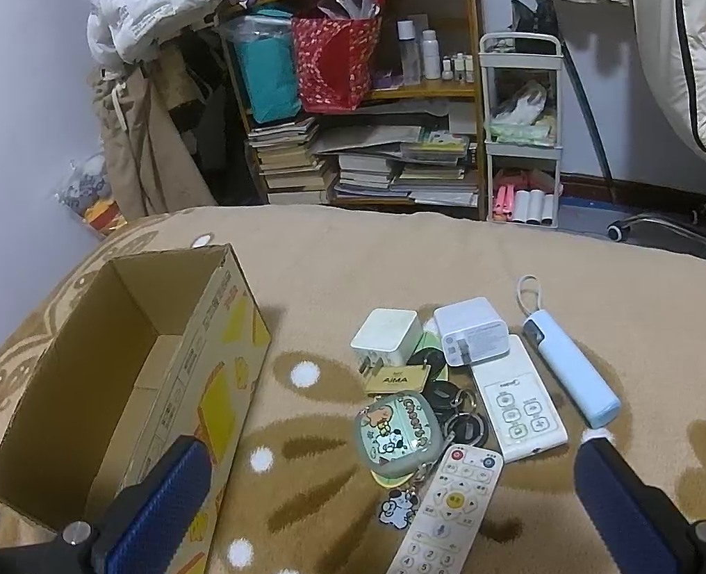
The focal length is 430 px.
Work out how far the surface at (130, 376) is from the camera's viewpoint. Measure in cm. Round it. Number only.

39

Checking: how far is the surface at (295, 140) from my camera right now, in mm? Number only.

1175

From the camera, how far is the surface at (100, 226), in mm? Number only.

1233

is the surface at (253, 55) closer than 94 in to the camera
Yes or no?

yes

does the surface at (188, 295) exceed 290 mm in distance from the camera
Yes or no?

yes

